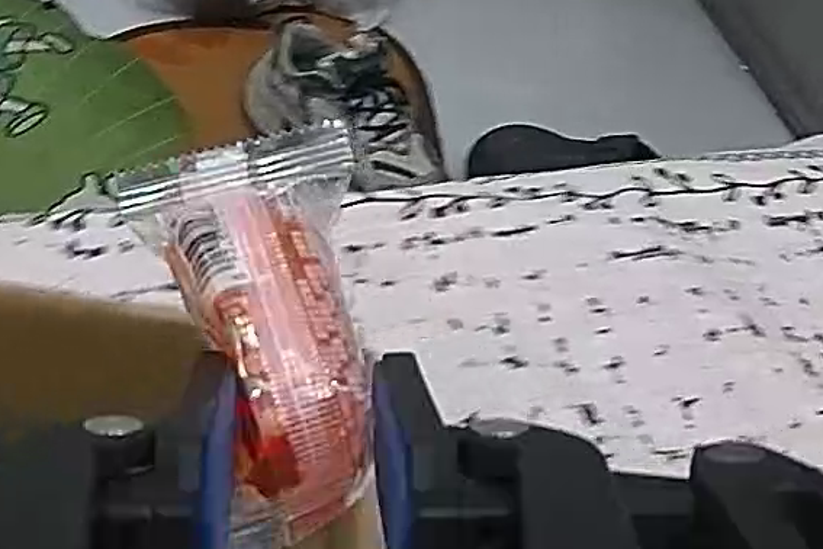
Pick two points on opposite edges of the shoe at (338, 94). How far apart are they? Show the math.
Physical span ≈ 19.2 cm
Edge pixels: (264, 52), (428, 145)
Span in the image = √((428 − 264)² + (145 − 52)²) = 189 px
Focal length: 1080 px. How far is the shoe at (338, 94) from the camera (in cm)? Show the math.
Depth = focal length × physical span ÷ span in the image = 1080 × 19.2 ÷ 189 = 109.7 cm
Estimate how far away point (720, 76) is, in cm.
137.0
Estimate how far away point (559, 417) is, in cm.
35.8
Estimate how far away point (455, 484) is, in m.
0.101
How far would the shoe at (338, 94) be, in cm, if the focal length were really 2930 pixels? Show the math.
Depth = focal length × physical span ÷ span in the image = 2930 × 19.2 ÷ 189 = 297.7 cm
